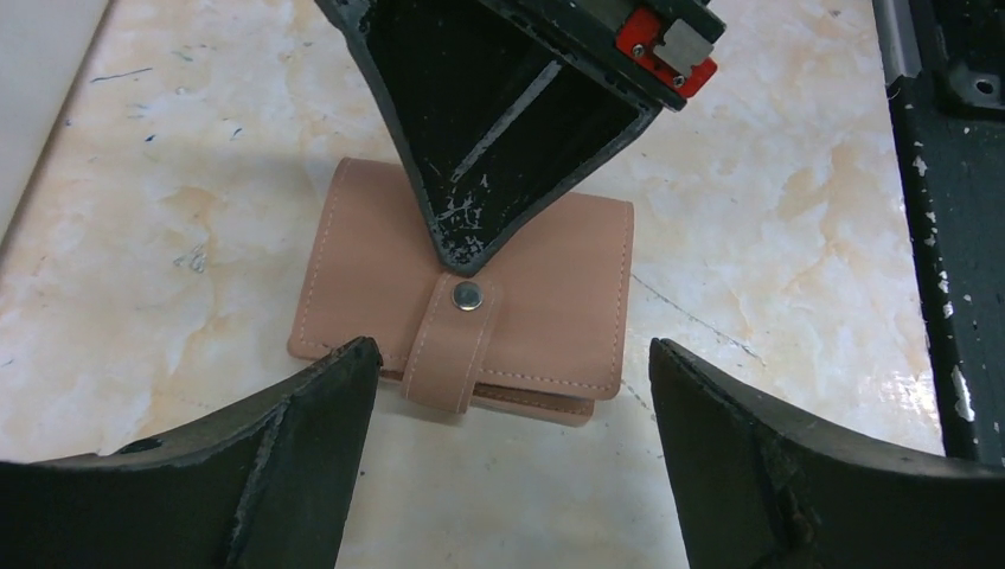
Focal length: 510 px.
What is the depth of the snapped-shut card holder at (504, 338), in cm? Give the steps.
Actual span ≈ 10.4 cm
Edge pixels: (307, 270), (625, 320)
Span in pixels = √((625 − 307)² + (320 − 270)²) = 322 px
Depth = focal length × actual span ÷ span in pixels = 510 × 10.4 ÷ 322 = 16.5 cm
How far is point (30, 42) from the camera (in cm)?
19.2
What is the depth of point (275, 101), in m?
0.214
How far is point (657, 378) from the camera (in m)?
0.139
